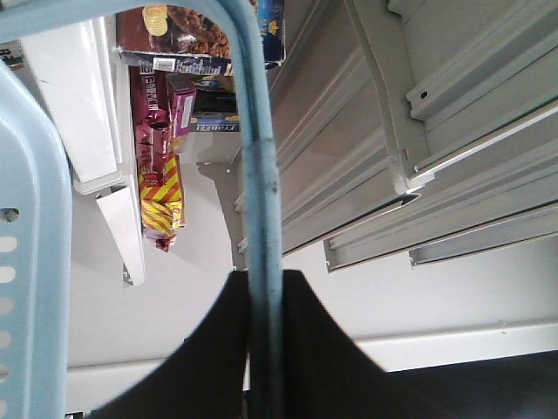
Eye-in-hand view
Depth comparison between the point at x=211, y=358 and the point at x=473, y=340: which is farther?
point at x=473, y=340
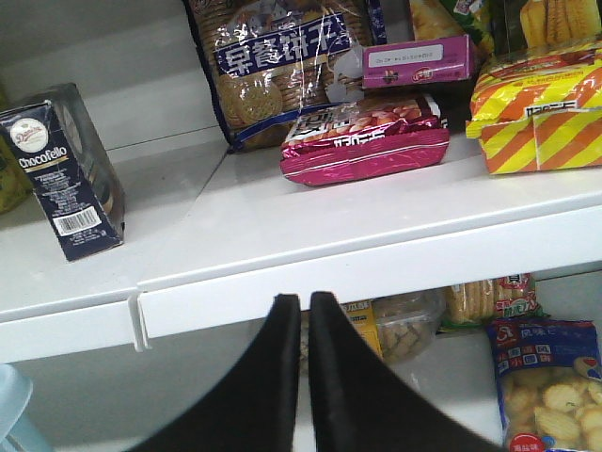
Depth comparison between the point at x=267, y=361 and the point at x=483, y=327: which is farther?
point at x=483, y=327
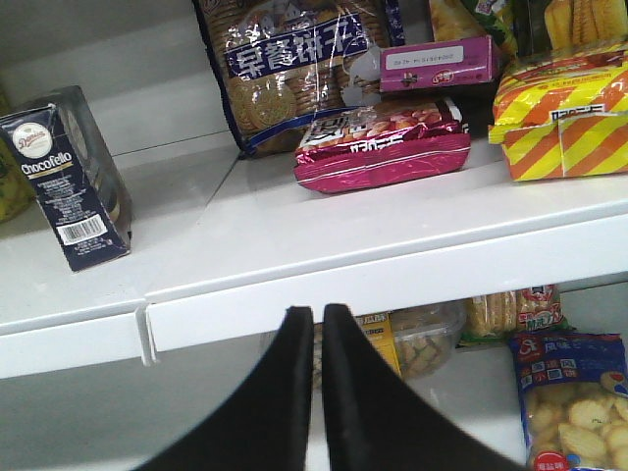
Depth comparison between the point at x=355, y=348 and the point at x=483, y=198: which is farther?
point at x=483, y=198
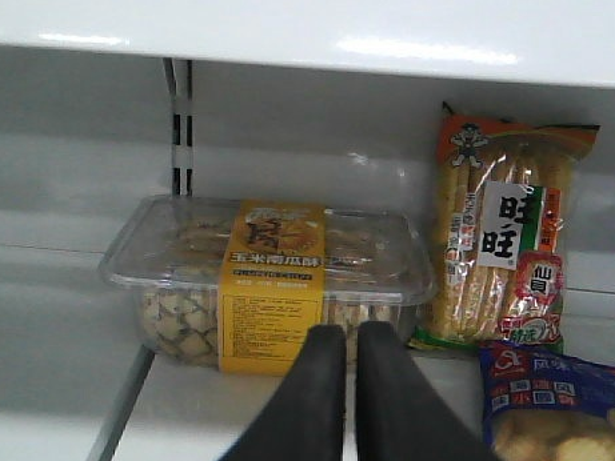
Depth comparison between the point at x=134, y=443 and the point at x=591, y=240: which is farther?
point at x=591, y=240
